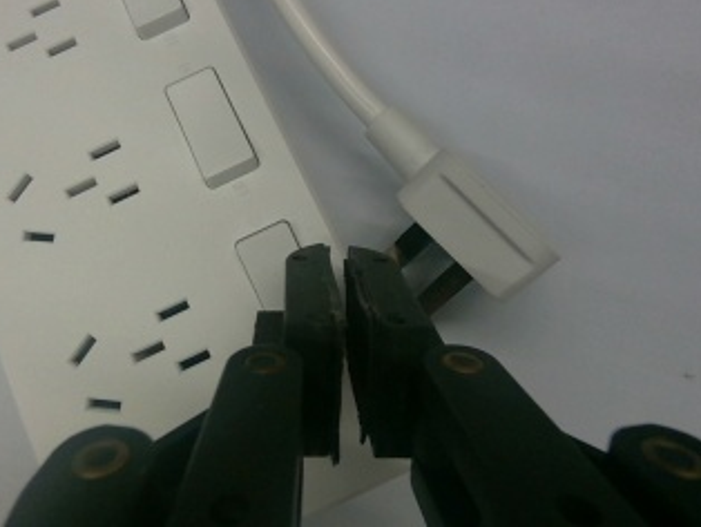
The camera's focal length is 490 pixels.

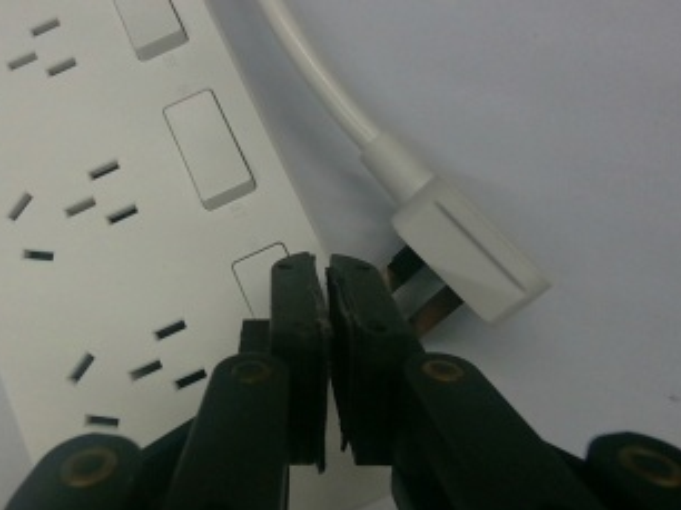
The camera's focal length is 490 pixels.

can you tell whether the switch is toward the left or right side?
left
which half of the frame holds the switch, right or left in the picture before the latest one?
left
